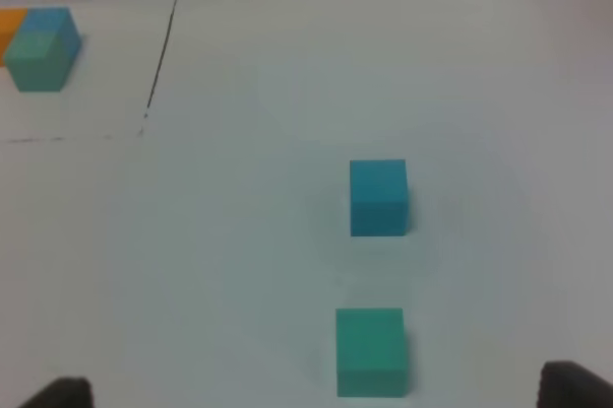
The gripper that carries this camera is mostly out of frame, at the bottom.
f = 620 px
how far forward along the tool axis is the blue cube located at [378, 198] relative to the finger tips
0.260 metres
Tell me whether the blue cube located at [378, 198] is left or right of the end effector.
right
